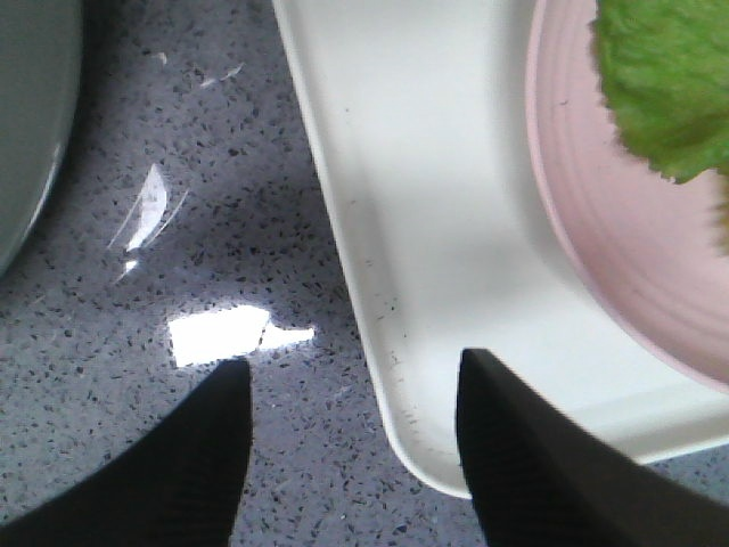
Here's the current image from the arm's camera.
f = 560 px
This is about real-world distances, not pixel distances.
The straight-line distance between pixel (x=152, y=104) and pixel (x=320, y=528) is 6.2 in.
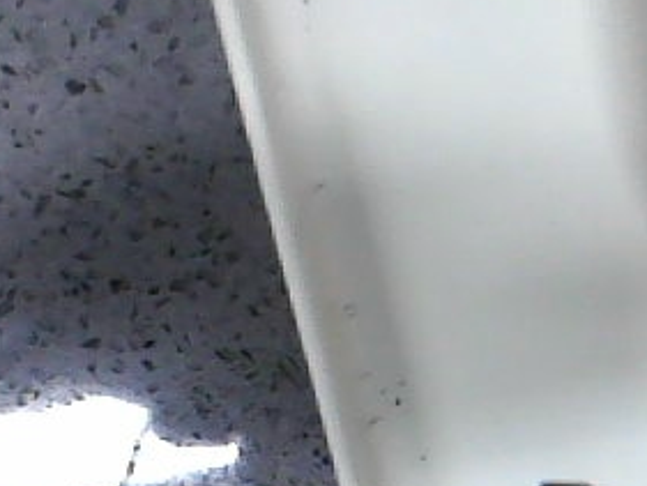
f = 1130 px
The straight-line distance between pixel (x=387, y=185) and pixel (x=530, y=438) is 1.9 in.
